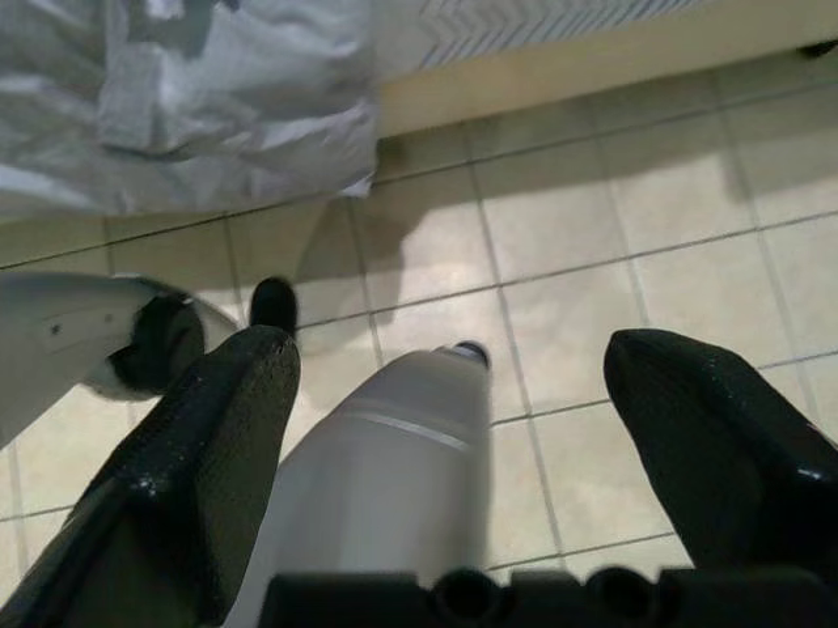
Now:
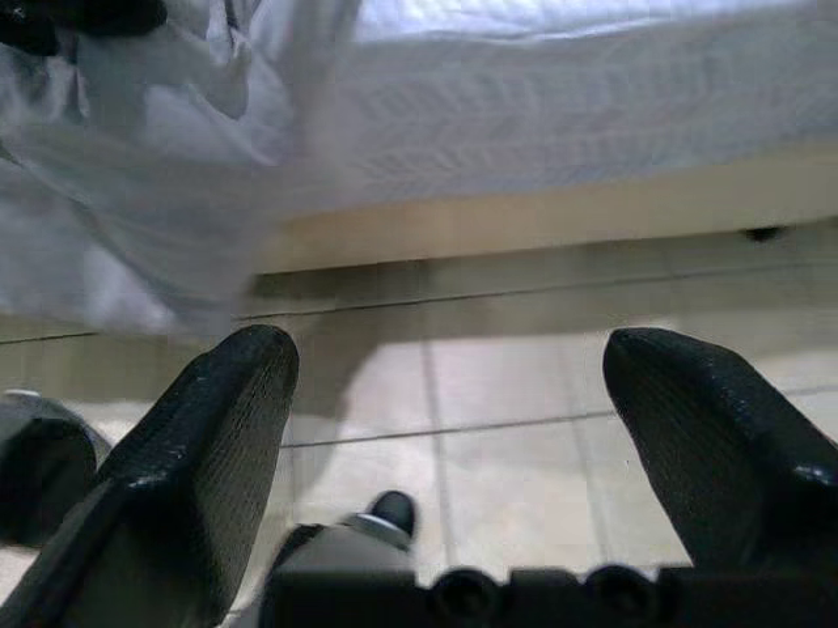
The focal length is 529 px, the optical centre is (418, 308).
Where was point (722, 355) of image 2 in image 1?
on the gripper
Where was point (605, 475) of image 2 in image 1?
[658, 309]
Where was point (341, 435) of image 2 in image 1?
[408, 296]
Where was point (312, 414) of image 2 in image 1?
[378, 279]
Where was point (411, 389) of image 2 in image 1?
[470, 247]
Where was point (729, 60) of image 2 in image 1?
out of view
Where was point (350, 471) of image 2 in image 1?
[421, 328]
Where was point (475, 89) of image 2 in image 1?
out of view
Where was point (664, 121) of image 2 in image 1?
out of view
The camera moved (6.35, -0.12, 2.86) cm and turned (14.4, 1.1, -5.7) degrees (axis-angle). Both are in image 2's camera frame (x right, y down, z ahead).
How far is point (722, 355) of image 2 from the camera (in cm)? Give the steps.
In image 1: it moves with the camera, so can't triangulate
Estimated depth ≈ 7.7 cm
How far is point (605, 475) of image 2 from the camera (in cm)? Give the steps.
In image 1: (658, 309)
Lens distortion: small
Without the rotation = (658, 309) rotated by (-14.4, -1.1, 5.7) degrees = (647, 469)
Disparity in x = 647 − 605 = 42 px
Pixels from centre = 647 − 418 = 229 px
Depth = (focal length × move right − pixels from centre × move ahead) ÷ disparity = (529 × 6.35 − 229 × 2.86) ÷ 42 = (3359.15 − 654.94) ÷ 42 = 2704.21 ÷ 42 = 64.4 cm
